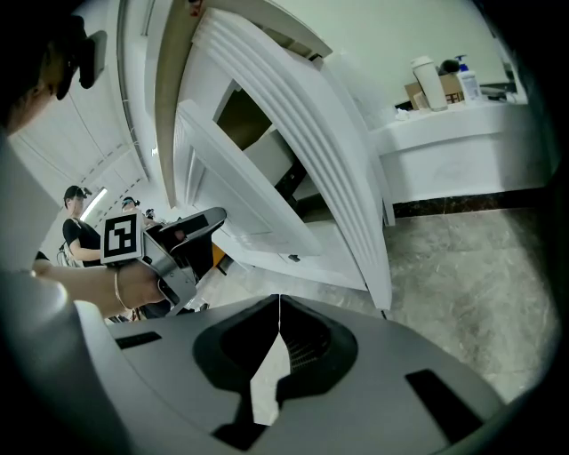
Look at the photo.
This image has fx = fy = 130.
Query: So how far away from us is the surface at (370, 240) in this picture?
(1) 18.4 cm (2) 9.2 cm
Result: (1) 18.4 cm
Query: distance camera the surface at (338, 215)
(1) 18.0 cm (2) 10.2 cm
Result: (1) 18.0 cm
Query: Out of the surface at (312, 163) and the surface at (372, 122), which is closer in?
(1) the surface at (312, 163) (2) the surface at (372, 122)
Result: (1) the surface at (312, 163)
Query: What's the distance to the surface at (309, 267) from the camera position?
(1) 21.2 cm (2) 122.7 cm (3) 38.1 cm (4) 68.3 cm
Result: (3) 38.1 cm
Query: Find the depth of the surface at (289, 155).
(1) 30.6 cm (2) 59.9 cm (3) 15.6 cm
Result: (3) 15.6 cm
